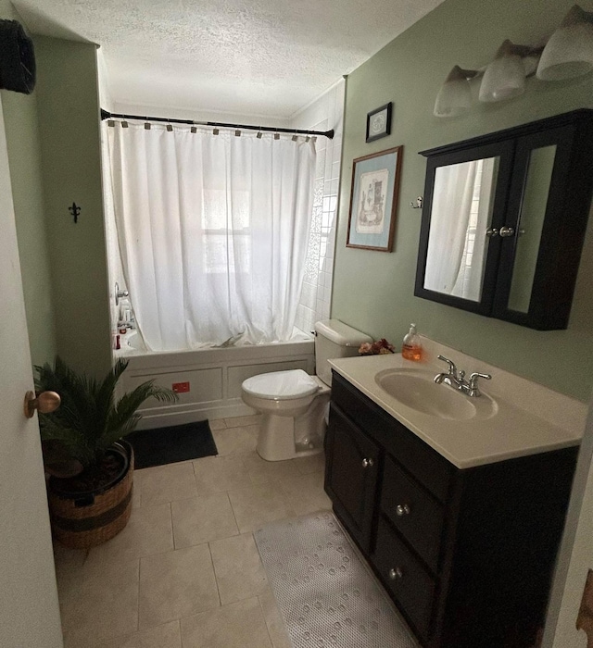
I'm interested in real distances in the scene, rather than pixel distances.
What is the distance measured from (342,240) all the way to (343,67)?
1.02 meters

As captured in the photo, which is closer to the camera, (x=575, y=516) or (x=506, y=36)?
(x=575, y=516)

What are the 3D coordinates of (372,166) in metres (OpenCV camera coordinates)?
(0.44, -0.90, 2.24)

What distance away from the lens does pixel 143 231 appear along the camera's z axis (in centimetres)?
253

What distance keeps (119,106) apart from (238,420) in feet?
8.71

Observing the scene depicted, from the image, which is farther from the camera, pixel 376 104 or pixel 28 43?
pixel 376 104

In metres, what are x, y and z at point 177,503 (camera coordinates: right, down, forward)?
(-0.62, 0.94, 2.05)

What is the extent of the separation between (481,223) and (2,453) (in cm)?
158

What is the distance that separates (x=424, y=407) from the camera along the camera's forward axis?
1652 millimetres

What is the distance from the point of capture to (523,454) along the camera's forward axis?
44.7 inches

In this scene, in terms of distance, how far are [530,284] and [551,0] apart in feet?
2.97

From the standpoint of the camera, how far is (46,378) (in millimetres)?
1681

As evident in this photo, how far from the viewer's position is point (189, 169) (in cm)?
257

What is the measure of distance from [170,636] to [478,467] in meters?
1.22

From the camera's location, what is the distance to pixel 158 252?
8.48 feet

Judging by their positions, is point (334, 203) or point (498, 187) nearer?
point (498, 187)

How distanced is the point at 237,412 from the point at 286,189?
168 centimetres

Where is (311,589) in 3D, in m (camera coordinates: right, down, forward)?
(0.06, 1.07, 1.59)

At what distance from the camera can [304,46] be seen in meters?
2.07

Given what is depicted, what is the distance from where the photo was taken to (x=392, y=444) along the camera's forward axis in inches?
54.9

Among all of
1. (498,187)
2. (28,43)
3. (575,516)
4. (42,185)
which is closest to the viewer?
(575,516)

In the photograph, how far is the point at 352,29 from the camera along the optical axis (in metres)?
1.90

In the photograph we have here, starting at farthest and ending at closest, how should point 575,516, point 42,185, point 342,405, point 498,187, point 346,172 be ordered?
point 346,172 → point 42,185 → point 342,405 → point 498,187 → point 575,516
